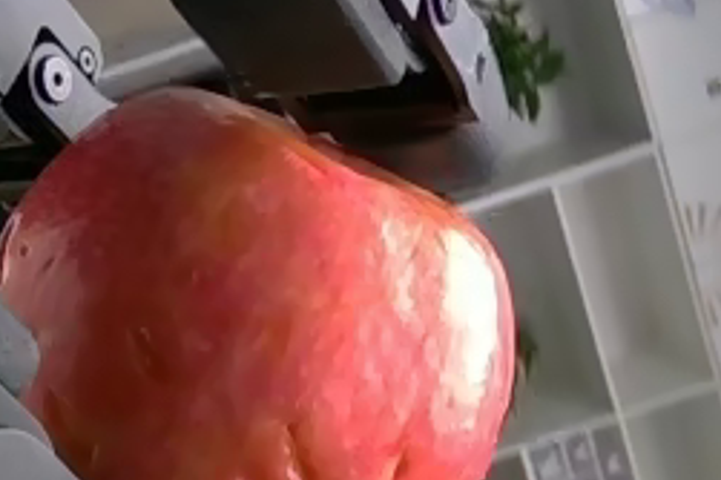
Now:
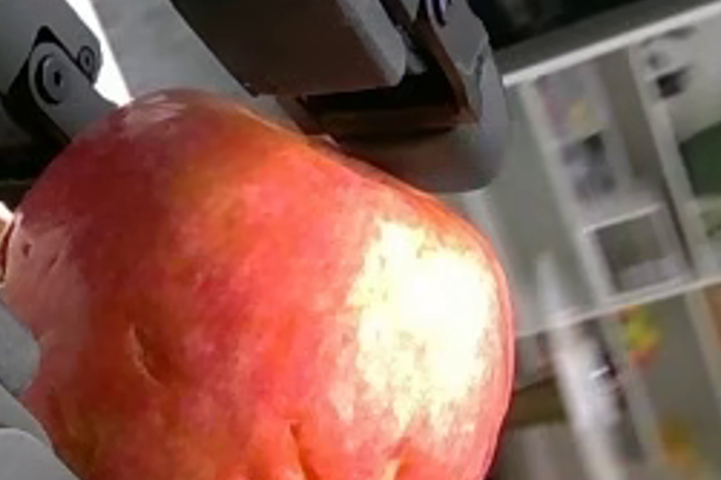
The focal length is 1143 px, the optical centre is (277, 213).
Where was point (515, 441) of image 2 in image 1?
out of view
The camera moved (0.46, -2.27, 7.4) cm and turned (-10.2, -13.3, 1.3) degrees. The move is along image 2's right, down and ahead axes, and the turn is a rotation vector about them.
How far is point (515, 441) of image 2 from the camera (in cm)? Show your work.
Match in image 1: out of view, so can't triangulate
Estimated depth ≈ 310.5 cm
